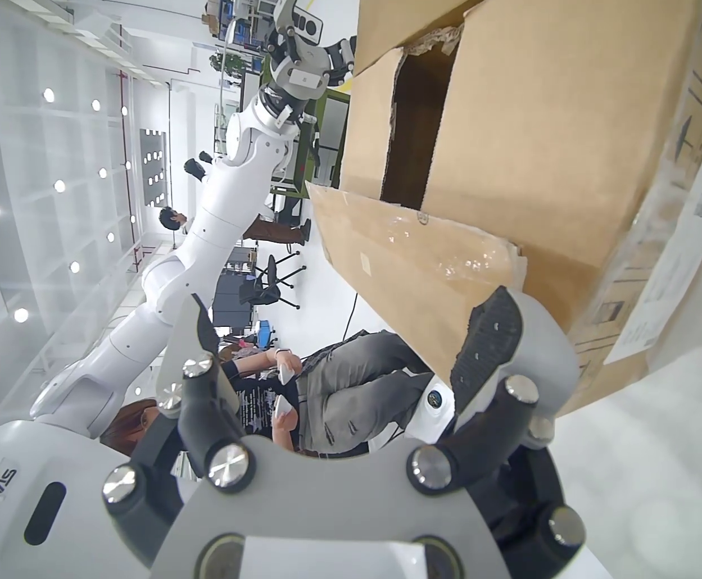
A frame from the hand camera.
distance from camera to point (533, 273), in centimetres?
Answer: 13.2 centimetres
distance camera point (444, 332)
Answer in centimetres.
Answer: 17.6 centimetres
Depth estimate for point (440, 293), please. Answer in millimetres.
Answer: 167 millimetres
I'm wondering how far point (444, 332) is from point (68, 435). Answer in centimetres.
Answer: 51.4 centimetres
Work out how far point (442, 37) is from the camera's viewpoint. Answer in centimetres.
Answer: 18.7 centimetres
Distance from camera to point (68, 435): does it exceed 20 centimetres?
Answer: Yes
